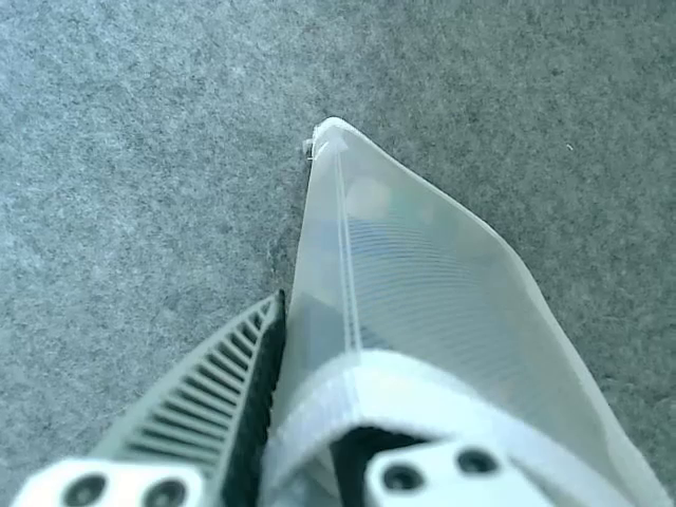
<question>What's the distance to the surface at (33,133) from the camera position? Answer in a sentence.</question>
<answer>In this image, the depth of the surface at (33,133) is roughly 23.2 cm.</answer>
<question>Which one is deeper in the image, the surface at (667,471) or the surface at (83,73)? Answer in a sentence.</question>
<answer>Comparing the surface at (667,471) and the surface at (83,73), the more distant object is the surface at (667,471).</answer>
<question>Tell me how far into the scene the surface at (117,409) sits, measured from the camera. Answer in a sentence.</question>
<answer>The picture puts the surface at (117,409) at a depth of 23.8 cm.</answer>
<question>So how far away from us is the surface at (60,240) in this picture? Answer in a sentence.</question>
<answer>The surface at (60,240) appears at a camera distance of 23.4 cm.</answer>
<question>Let me know the depth of the surface at (142,109). Answer in a sentence.</question>
<answer>In camera coordinates, the surface at (142,109) has a depth of 24.0 cm.</answer>
